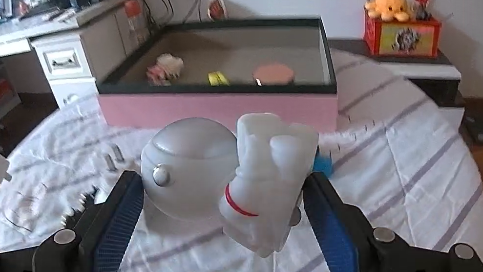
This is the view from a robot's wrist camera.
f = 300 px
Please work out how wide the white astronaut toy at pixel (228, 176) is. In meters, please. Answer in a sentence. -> The span of the white astronaut toy at pixel (228, 176) from edge to edge is 0.043 m.
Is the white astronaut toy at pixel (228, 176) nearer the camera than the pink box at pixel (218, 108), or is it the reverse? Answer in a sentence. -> Weighing the white astronaut toy at pixel (228, 176) against the pink box at pixel (218, 108) for camera distance, the nearer is the white astronaut toy.
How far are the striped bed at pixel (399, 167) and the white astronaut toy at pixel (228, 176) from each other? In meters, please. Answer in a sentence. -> Measured in 3D, the distance from the striped bed at pixel (399, 167) to the white astronaut toy at pixel (228, 176) is 0.213 m.
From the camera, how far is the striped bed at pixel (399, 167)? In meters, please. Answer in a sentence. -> The striped bed at pixel (399, 167) lies at roughly 0.240 m from the camera.
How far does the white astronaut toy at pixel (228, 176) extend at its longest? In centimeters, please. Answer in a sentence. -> The actual length of the white astronaut toy at pixel (228, 176) is close to 6.0 cm.
